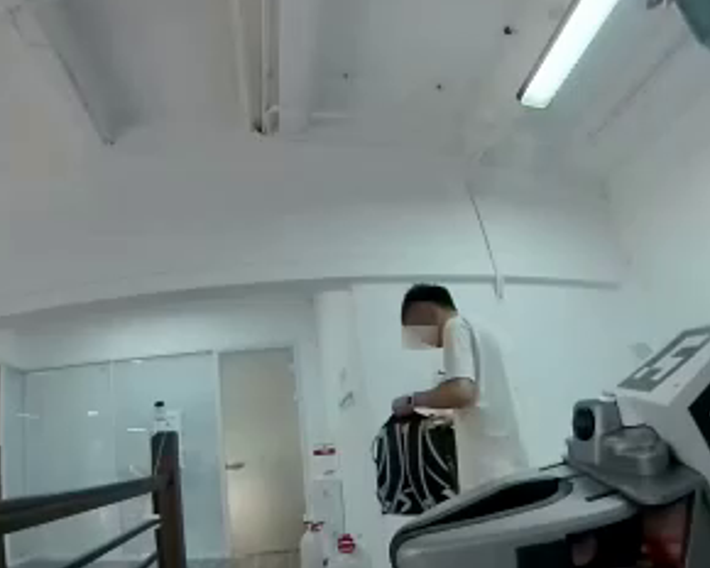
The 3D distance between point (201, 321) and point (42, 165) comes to 2.3 m.
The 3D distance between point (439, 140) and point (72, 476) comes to 5.5 m.
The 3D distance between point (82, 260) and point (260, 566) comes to 3.6 m.
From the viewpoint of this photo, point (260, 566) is 3.2 m away.
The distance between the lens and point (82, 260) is 2.6 m.
